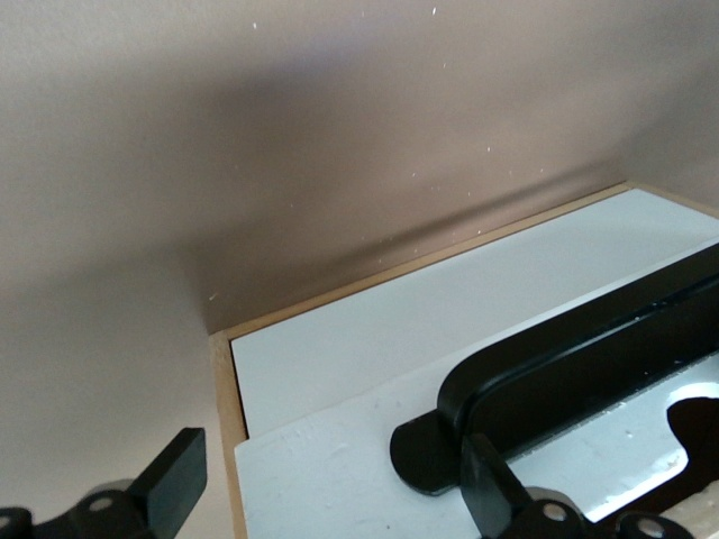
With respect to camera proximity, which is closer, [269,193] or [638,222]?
[269,193]

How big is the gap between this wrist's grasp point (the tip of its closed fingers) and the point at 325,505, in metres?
0.043

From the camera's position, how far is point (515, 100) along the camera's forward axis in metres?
0.277

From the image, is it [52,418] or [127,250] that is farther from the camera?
[52,418]

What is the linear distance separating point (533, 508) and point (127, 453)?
0.968 ft

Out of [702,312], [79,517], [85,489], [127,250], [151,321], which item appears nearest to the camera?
[79,517]

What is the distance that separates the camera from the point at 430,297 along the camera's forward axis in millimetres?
289

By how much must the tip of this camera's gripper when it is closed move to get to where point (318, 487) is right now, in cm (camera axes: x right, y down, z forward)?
(-0.9, 3.3, 2.8)

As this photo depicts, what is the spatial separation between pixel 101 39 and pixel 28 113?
0.149ft

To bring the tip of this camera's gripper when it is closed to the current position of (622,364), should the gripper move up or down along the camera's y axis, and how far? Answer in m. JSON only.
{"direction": "up", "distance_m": 0.023}

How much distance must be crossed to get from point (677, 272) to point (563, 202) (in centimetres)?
16.1

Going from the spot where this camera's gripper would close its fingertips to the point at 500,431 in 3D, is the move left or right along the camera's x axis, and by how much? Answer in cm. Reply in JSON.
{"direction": "right", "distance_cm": 6.7}

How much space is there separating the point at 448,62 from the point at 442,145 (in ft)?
0.157

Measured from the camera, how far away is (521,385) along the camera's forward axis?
17.1 cm

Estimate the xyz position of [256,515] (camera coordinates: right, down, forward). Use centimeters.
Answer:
(-4.6, 10.4, 18.6)

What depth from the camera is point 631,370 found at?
194 millimetres

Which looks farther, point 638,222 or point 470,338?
point 638,222

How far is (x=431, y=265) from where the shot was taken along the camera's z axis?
0.314m

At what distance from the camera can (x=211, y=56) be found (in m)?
0.202

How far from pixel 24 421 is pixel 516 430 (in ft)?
0.919

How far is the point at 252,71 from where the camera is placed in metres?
0.212

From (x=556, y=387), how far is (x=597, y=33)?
23.2 centimetres

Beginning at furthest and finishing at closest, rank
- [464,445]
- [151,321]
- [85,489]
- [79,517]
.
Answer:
[85,489]
[151,321]
[464,445]
[79,517]

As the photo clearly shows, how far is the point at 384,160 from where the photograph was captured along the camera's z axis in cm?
26.4

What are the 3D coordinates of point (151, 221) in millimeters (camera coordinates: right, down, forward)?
(-112, -28, 230)

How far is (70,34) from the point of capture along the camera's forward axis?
0.589 feet

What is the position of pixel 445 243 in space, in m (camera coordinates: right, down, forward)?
(0.060, -0.023, 0.319)
